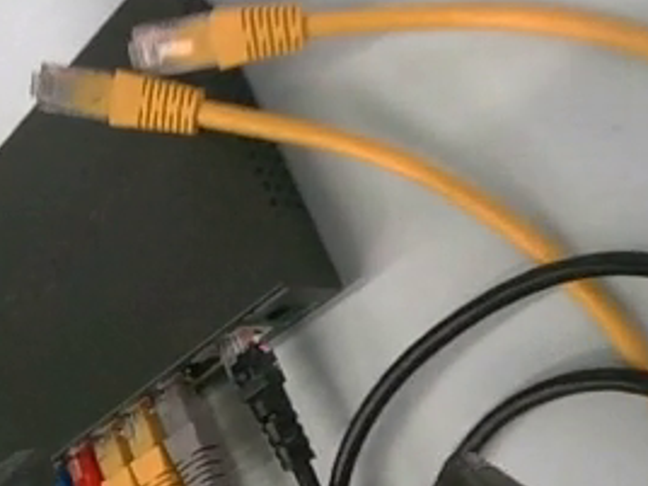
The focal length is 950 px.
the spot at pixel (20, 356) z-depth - 28.7cm
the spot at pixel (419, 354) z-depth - 22.7cm
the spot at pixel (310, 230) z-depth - 25.1cm
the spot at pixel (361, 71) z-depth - 25.5cm
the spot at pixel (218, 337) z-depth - 24.4cm
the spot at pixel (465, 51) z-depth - 23.9cm
